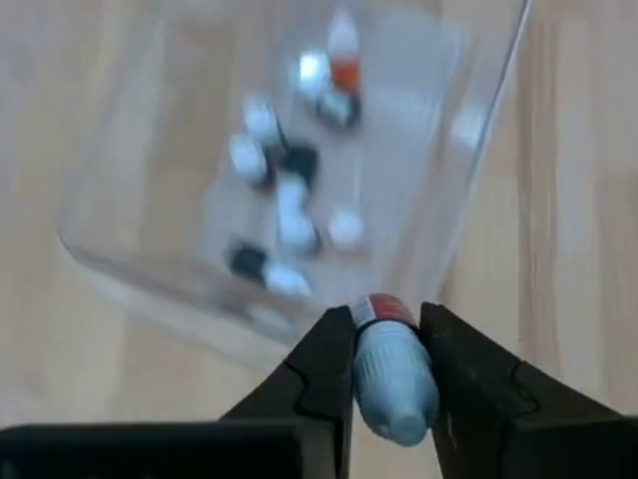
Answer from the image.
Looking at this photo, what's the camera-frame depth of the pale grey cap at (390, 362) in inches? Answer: Roughly 3.2 inches from the viewpoint.
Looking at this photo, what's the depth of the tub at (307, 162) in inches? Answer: Roughly 11.4 inches from the viewpoint.
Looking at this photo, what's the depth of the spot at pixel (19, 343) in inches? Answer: Roughly 11.4 inches from the viewpoint.
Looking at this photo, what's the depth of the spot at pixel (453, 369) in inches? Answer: Roughly 3.0 inches from the viewpoint.
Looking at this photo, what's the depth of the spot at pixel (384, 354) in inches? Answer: Roughly 3.3 inches from the viewpoint.
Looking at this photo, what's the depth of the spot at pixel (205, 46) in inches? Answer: Roughly 12.3 inches from the viewpoint.
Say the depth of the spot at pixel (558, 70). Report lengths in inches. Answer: That's 11.2 inches.
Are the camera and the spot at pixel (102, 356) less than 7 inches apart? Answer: No
